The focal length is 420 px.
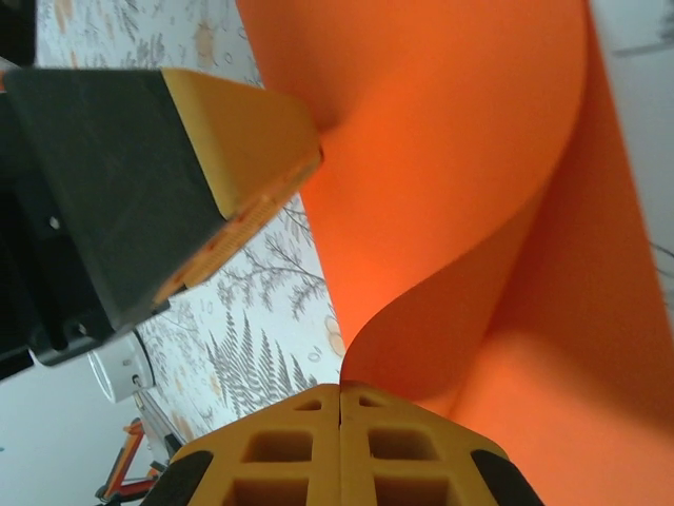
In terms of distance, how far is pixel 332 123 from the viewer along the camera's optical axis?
0.125 metres

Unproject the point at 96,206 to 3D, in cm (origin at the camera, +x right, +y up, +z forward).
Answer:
(-5.2, 1.0, 8.8)

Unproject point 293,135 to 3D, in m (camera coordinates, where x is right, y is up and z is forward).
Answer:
(-0.012, 0.030, 0.108)

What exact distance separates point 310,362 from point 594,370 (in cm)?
11.6

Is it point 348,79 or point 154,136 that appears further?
point 348,79

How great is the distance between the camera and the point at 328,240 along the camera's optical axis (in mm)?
143

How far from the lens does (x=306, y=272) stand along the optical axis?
0.525 ft

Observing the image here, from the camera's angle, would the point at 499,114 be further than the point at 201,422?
No

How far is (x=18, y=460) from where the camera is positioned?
1.922ft

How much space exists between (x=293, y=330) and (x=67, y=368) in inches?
23.36

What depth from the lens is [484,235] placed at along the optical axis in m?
0.096

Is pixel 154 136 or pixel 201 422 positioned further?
pixel 201 422

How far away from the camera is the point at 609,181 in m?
0.073

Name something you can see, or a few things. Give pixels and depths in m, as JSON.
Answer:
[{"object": "paper", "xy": [441, 158], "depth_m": 0.100}]

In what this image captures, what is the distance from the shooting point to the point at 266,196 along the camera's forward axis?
10.3 centimetres

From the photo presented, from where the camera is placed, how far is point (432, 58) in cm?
9.4

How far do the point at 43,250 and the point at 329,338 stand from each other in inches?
3.85

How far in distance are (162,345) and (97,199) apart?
345 mm
